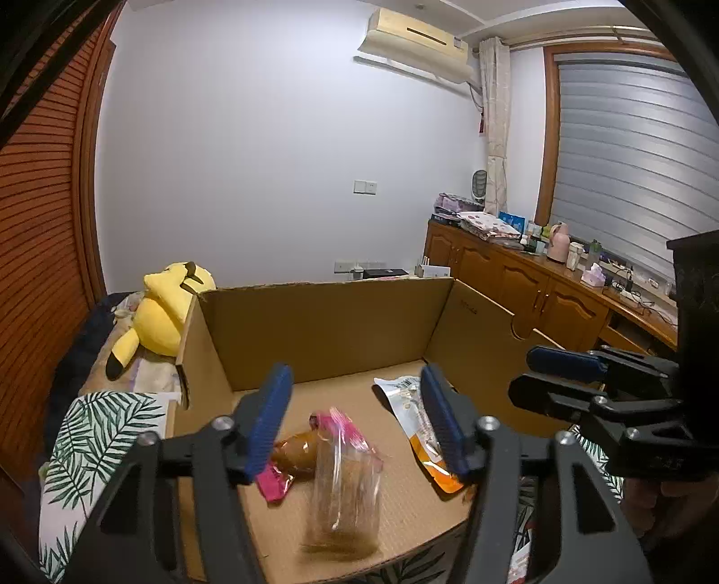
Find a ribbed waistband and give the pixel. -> no ribbed waistband visible
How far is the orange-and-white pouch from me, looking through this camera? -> approximately 26.0 cm
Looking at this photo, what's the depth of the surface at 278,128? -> approximately 150.1 cm
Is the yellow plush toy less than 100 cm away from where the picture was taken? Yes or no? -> yes
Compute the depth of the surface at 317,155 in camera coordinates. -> approximately 167.4 cm
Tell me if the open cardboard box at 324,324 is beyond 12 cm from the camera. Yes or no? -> yes
